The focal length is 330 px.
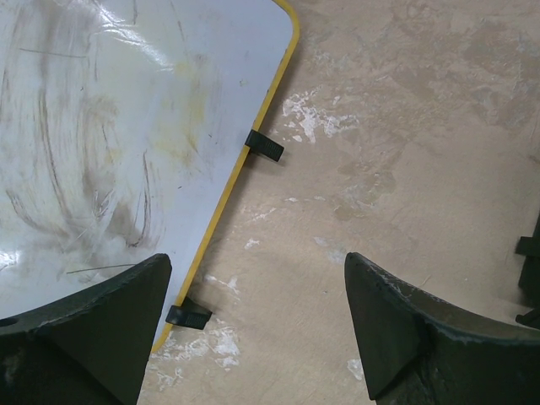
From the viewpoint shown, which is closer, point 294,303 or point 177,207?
point 177,207

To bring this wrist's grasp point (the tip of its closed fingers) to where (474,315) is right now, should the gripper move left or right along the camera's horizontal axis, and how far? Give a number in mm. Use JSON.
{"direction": "right", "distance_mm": 58}

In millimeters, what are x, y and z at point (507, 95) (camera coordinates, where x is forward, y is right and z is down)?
(266, 191, -90)

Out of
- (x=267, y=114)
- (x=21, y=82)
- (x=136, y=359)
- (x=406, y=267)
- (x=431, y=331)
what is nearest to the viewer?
(x=431, y=331)

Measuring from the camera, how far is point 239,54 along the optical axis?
9.69 inches

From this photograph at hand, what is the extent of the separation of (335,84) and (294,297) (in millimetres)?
185

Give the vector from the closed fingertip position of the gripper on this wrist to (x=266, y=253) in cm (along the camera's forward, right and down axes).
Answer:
(13.2, 0.1, 1.6)

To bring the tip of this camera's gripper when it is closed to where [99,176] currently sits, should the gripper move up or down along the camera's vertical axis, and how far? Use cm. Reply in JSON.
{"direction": "up", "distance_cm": 4.4}

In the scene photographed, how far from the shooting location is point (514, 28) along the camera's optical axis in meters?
0.27

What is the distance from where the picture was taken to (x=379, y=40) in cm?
28.0

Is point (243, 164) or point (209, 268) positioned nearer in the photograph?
point (243, 164)

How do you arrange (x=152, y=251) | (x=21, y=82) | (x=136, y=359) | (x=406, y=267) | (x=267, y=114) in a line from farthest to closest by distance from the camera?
(x=267, y=114) > (x=406, y=267) > (x=152, y=251) > (x=21, y=82) > (x=136, y=359)

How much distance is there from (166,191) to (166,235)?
0.03m

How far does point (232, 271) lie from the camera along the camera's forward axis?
282 mm

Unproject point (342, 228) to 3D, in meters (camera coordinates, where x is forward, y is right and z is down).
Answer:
(0.274, 0.057, 0.019)

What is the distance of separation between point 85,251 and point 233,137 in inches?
5.20

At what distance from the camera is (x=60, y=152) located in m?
0.21

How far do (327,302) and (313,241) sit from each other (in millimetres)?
51

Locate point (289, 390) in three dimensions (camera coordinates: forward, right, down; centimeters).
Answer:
(27.1, 1.3, 15.4)

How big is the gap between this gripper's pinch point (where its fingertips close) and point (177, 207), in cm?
11.8

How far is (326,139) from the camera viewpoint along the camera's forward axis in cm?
28.0

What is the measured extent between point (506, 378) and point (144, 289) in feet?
0.35

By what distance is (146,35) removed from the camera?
218 millimetres

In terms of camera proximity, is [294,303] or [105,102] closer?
[105,102]

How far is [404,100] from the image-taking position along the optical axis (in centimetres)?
27.4

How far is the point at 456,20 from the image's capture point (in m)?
0.27

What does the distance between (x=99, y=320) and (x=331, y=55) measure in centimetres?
27.2
